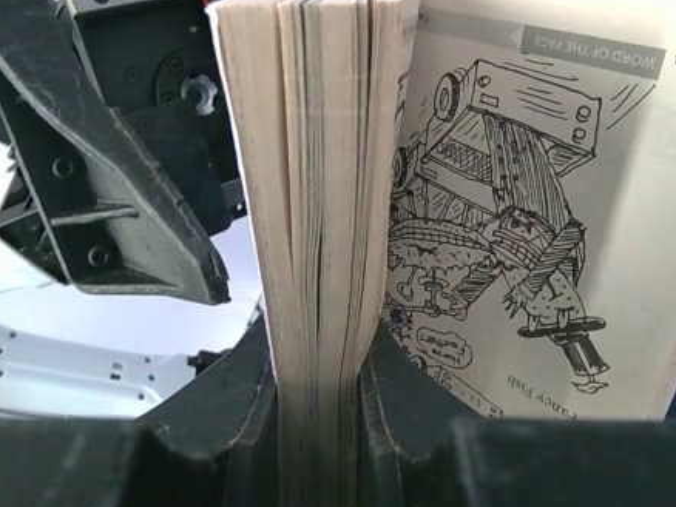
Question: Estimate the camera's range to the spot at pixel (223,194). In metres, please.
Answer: 0.222

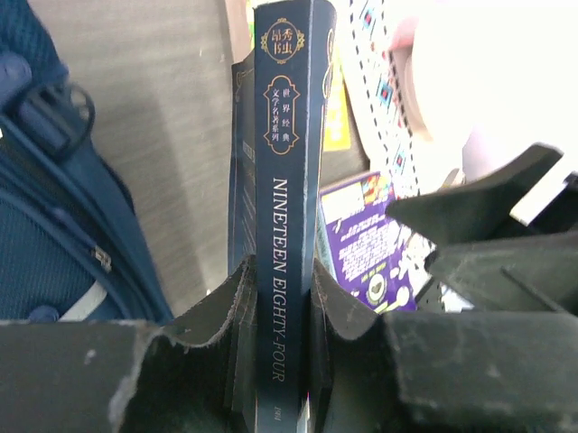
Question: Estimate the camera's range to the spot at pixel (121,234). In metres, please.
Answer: 0.211

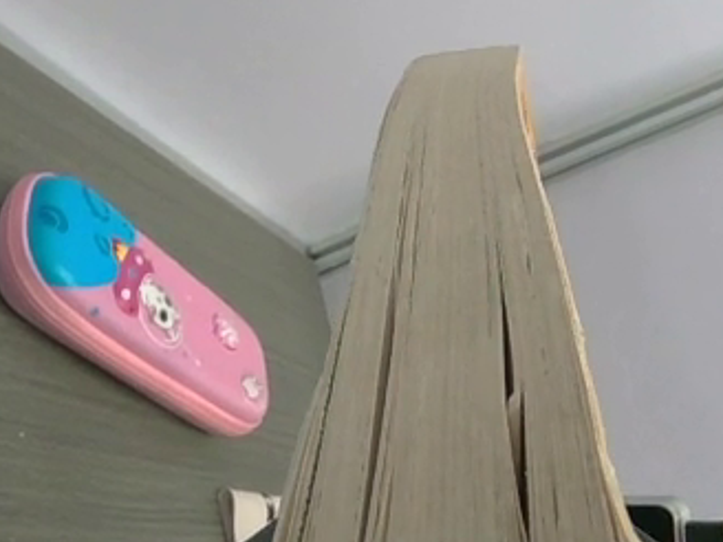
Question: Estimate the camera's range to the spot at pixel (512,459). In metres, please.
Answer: 0.070

